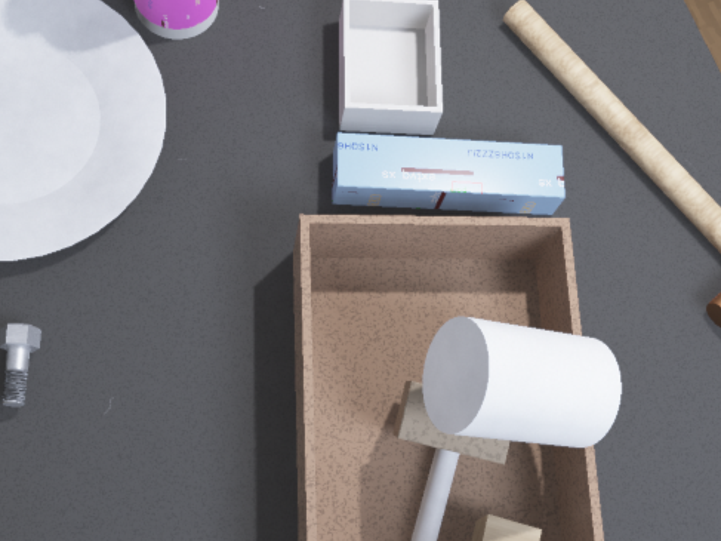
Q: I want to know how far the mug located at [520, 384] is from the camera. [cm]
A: 67.3 cm.
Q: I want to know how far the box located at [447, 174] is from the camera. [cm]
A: 85.5 cm.
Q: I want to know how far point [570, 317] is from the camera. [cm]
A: 78.7 cm.
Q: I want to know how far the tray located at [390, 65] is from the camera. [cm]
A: 91.9 cm.
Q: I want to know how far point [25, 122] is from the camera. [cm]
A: 86.0 cm.
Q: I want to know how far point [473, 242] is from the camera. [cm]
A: 83.5 cm.
